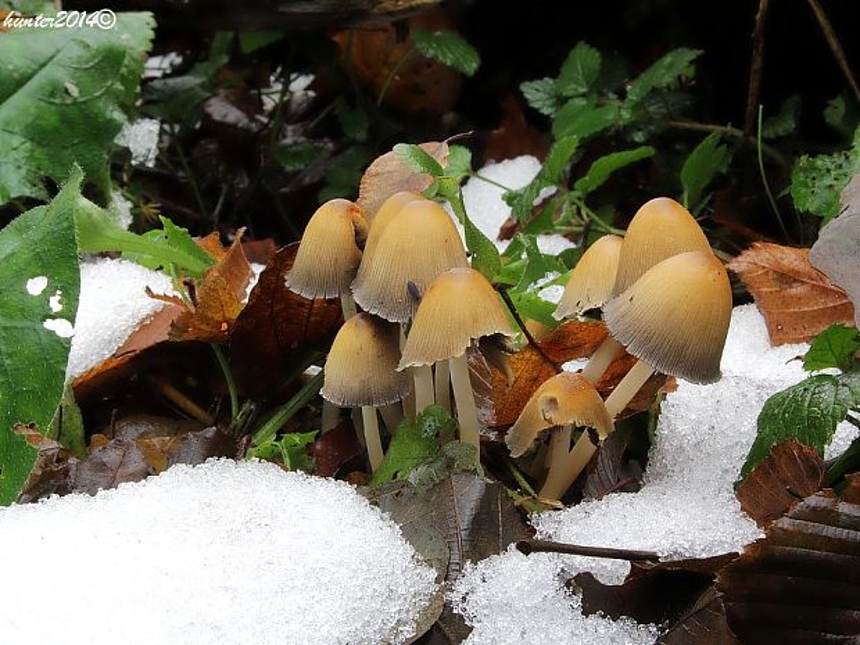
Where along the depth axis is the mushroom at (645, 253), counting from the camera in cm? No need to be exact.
The depth is 32 centimetres.
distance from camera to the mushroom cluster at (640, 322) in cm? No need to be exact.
The camera is 31 centimetres from the mushroom cluster at (640, 322).
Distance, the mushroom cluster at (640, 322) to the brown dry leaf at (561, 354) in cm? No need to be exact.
7 centimetres
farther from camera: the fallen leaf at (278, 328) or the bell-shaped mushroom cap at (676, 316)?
The farther one is the fallen leaf.
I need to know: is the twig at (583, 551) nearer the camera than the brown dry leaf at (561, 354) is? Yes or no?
yes
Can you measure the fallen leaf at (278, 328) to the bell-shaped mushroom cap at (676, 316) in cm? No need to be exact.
About 12 centimetres.
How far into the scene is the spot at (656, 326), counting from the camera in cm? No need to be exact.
31 centimetres.
